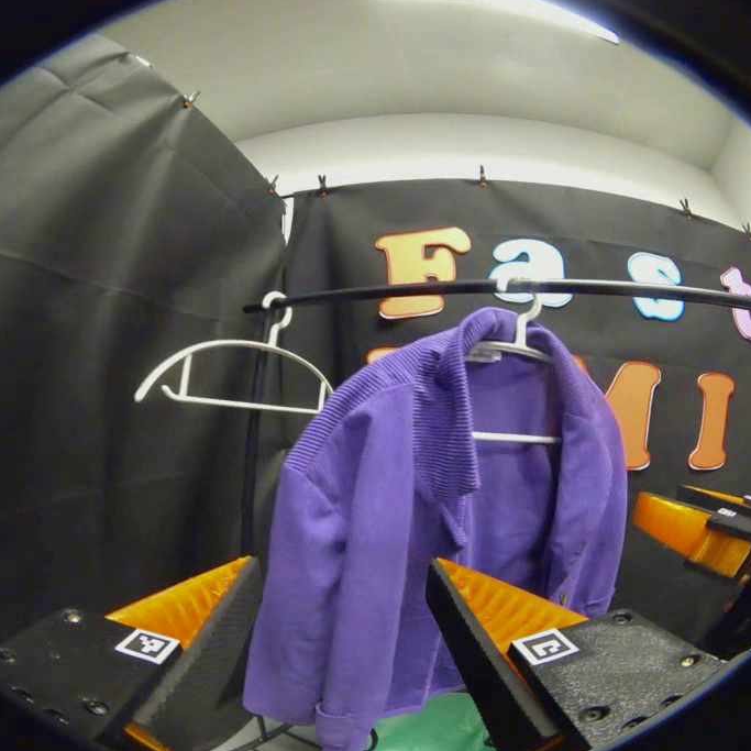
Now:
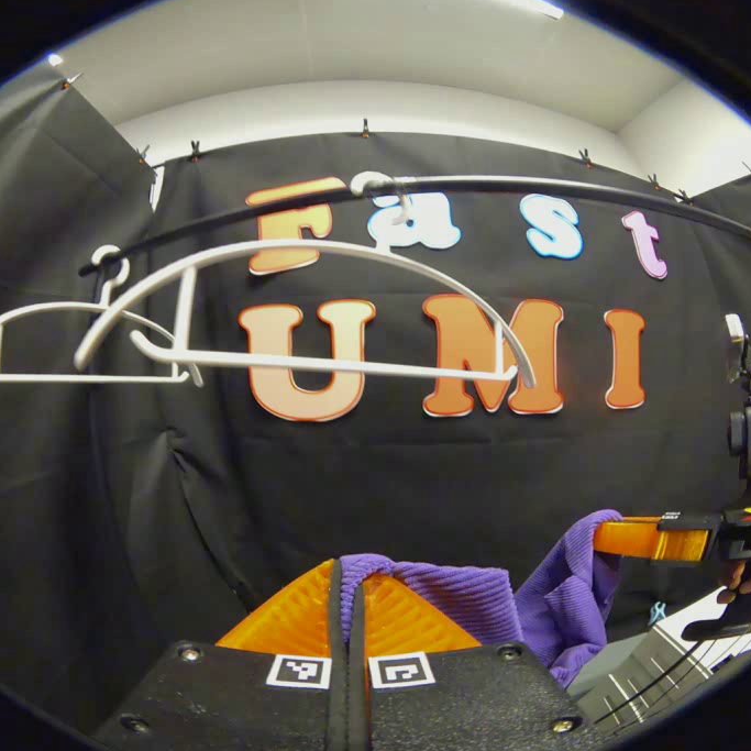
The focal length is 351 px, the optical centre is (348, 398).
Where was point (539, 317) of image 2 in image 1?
[638, 379]
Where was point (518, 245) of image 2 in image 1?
[624, 306]
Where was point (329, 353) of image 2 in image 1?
hidden
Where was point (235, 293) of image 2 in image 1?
[364, 331]
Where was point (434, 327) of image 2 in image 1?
hidden
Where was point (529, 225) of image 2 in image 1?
[634, 284]
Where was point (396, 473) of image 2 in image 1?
hidden
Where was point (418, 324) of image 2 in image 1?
hidden
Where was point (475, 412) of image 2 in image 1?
hidden
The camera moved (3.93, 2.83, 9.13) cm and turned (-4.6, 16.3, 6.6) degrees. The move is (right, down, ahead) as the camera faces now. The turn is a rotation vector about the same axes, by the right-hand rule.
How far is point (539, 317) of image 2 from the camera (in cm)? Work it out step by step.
In image 1: (638, 379)
Lens distortion: too large to triangulate
Estimated depth ≈ 73.5 cm
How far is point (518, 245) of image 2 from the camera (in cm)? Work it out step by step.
In image 1: (624, 306)
Lens distortion: too large to triangulate
Estimated depth ≈ 74.3 cm
